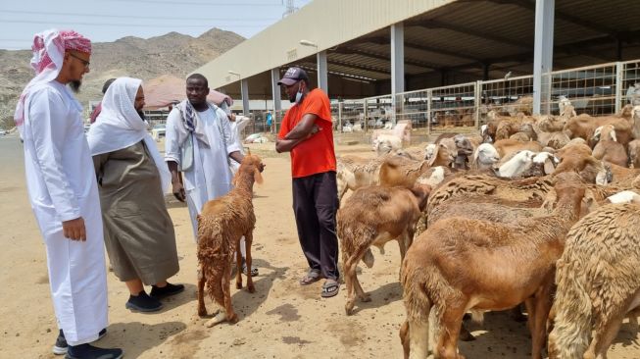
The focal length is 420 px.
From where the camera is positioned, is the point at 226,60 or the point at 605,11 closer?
the point at 605,11

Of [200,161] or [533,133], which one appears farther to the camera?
[533,133]

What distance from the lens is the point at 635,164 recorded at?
7.12 metres

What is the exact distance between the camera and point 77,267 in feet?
10.3

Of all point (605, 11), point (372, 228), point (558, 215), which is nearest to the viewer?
point (558, 215)

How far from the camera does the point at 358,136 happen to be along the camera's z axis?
22875 millimetres

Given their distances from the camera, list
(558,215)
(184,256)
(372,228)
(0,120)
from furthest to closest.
1. (0,120)
2. (184,256)
3. (372,228)
4. (558,215)

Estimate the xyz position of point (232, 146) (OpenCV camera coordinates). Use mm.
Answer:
(-1051, -396, 5000)

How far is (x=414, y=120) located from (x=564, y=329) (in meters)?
17.6

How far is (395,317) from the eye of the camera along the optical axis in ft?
12.4

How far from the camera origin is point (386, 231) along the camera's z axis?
3930mm

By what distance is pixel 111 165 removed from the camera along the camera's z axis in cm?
388

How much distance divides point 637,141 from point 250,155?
22.3 ft

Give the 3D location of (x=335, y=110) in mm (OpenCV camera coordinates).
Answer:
(1018, -4484, 26938)

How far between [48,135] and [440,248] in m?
2.79

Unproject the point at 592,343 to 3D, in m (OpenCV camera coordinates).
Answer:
(1.65, 1.00, 2.52)

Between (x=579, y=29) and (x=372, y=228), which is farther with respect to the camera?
(x=579, y=29)

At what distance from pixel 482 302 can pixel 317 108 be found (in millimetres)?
2378

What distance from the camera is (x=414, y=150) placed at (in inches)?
358

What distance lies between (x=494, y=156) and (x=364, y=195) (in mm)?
3441

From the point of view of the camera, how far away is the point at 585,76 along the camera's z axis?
11.4m

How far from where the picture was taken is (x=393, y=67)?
743 inches

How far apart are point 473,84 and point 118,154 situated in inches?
542
